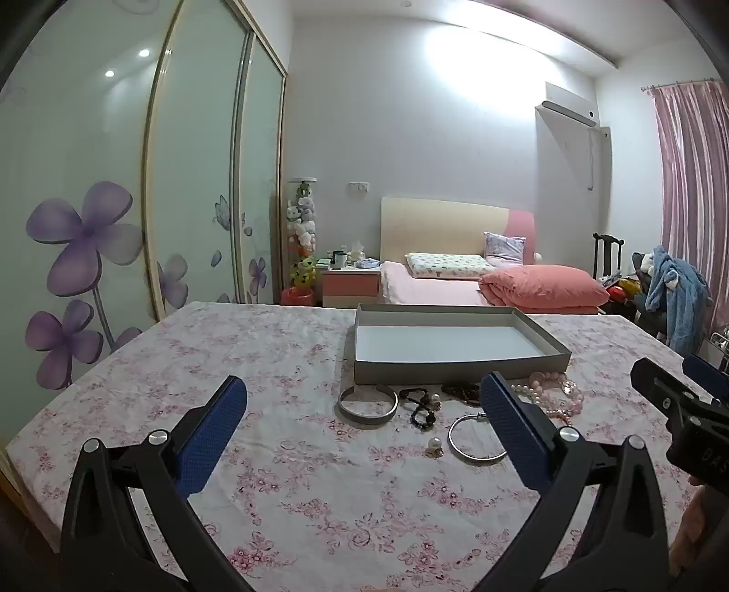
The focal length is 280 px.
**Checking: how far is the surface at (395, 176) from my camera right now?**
Around 2.26 meters.

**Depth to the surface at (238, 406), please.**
Around 0.09 meters.

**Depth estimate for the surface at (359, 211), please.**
Around 2.35 meters.

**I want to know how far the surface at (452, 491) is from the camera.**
Around 0.19 meters.

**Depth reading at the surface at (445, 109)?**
Around 2.06 meters.

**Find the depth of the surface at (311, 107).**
Around 2.07 meters.

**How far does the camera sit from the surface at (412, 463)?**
Around 0.22 meters.

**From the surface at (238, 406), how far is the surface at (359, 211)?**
Around 2.38 meters.

